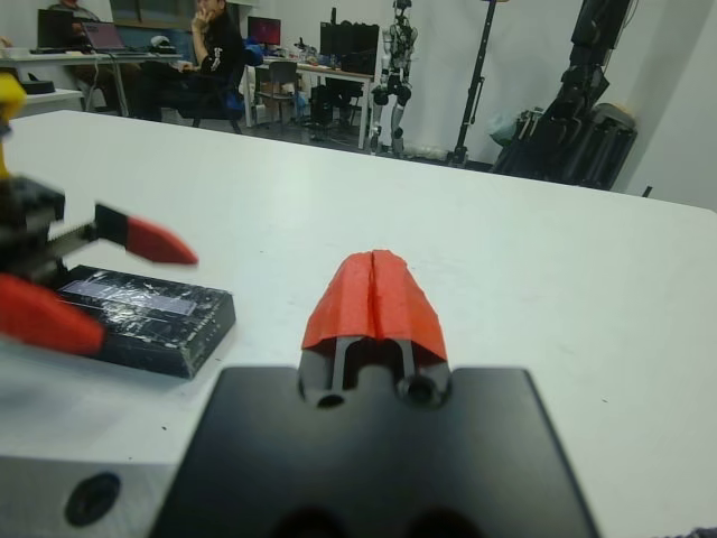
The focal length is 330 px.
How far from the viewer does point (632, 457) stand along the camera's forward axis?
186mm

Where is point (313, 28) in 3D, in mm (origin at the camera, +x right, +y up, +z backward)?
(-519, 2419, -3068)

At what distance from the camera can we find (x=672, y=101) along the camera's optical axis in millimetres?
1733

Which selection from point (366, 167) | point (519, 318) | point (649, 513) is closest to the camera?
point (649, 513)

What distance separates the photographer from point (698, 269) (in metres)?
0.401

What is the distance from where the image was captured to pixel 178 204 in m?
0.389

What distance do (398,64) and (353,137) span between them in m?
1.061

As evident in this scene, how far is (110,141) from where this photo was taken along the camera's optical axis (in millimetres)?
556

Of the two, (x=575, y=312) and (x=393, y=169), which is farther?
(x=393, y=169)

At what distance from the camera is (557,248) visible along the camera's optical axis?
1.318 feet

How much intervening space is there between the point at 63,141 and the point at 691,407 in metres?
0.847

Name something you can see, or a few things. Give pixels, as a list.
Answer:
- seated person (214, 46)

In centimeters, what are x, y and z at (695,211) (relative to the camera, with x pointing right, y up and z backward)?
(60.1, 14.6, -60.3)

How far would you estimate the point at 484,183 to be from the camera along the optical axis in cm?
58.9

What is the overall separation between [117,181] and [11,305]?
35.6 centimetres

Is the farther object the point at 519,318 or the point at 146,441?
the point at 519,318

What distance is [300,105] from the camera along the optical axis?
3.207 metres

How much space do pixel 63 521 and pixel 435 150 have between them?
3.249 metres
